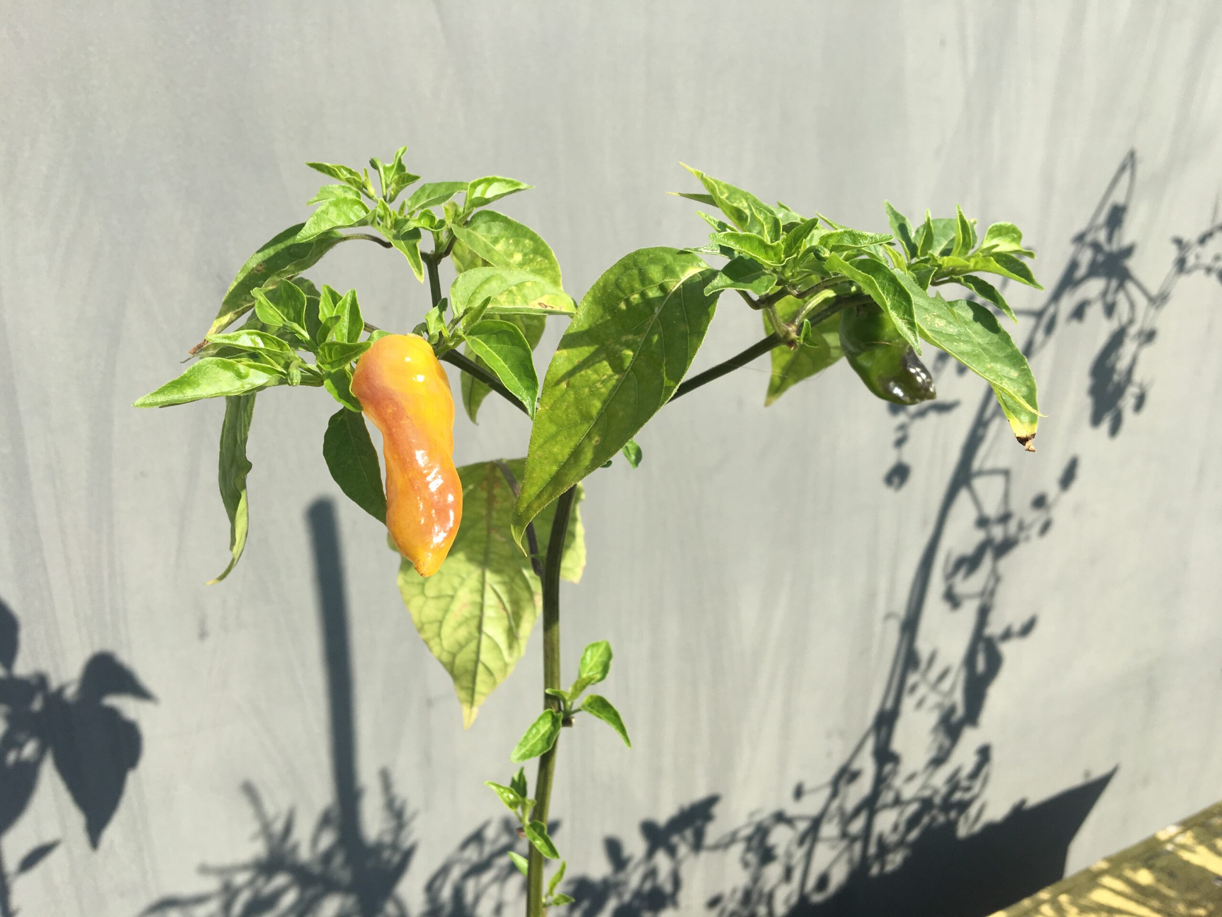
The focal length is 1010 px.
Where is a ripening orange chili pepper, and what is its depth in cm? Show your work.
Location: (413, 444)
Edges: (394, 334), (433, 573)
Size in the image = sqrt((433 - 394)^2 + (573 - 334)^2) = 242 px
Real size: about 5.9 cm
Distance from the camera = focal length * real size / size in the image = 1010 * 5.9 / 242 = 24.6 cm
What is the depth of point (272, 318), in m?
0.269
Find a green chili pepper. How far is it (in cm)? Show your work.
Location: (884, 356)
Edges: (845, 309), (920, 400)
Size in the image = sqrt((920 - 845)^2 + (400 - 309)^2) = 118 px
Real size: about 3.4 cm
Distance from the camera = focal length * real size / size in the image = 1010 * 3.4 / 118 = 29.1 cm
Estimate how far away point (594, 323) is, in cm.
26.3
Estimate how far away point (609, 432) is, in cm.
25.5
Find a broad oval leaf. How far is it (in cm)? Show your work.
Location: (614, 368)
Edges: (513, 537), (687, 253)
Size in the image = sqrt((687 - 513)^2 + (537 - 253)^2) = 333 px
Real size: about 8.5 cm
Distance from the camera = focal length * real size / size in the image = 1010 * 8.5 / 333 = 25.8 cm
